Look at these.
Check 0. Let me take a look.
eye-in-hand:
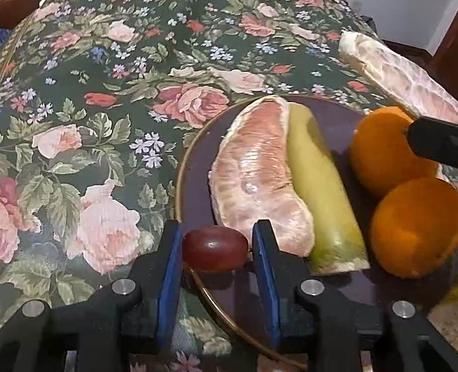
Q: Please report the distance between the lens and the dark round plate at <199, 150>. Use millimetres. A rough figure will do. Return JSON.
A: {"answer_mm": 179}
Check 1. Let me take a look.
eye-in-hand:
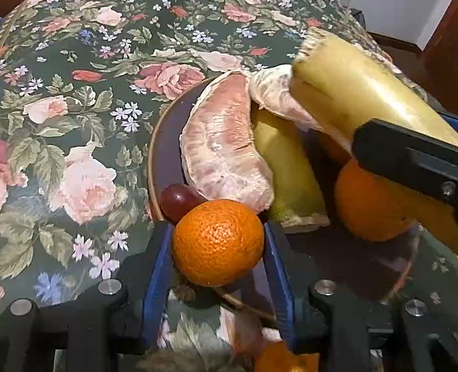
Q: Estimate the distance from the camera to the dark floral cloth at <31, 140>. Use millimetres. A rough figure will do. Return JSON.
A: {"answer_mm": 162}
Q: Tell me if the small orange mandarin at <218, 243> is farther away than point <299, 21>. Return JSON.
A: {"answer": false}
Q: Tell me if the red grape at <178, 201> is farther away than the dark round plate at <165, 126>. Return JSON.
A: {"answer": false}
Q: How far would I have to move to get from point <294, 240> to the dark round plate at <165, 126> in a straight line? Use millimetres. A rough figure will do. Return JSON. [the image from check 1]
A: {"answer_mm": 106}
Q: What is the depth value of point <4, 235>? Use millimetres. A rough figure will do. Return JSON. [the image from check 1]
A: {"answer_mm": 131}
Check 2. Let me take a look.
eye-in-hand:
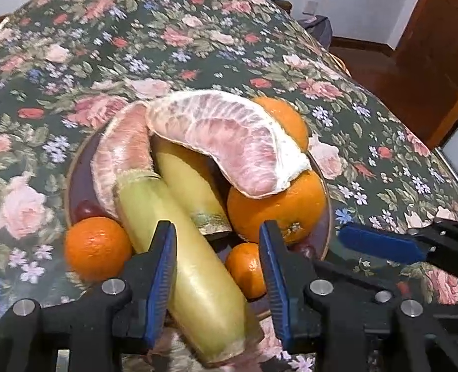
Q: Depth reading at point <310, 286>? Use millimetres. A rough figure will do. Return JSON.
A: {"answer_mm": 82}
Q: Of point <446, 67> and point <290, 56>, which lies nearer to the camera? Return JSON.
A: {"answer": "point <290, 56>"}
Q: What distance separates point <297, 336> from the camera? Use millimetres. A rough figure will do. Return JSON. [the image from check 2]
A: {"answer_mm": 70}
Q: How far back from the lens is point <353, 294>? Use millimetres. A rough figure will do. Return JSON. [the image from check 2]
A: {"answer_mm": 78}
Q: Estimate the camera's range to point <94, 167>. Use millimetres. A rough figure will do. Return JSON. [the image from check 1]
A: {"answer_mm": 171}
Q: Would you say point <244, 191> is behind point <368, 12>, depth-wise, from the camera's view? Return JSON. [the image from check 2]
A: {"answer": false}
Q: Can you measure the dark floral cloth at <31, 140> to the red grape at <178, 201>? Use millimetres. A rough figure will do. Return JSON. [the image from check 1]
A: {"answer_mm": 107}
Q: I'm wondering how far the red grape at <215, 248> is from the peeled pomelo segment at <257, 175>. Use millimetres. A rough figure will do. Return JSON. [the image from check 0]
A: {"answer_mm": 53}
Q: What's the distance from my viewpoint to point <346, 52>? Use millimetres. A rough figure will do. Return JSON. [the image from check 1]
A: {"answer_mm": 104}
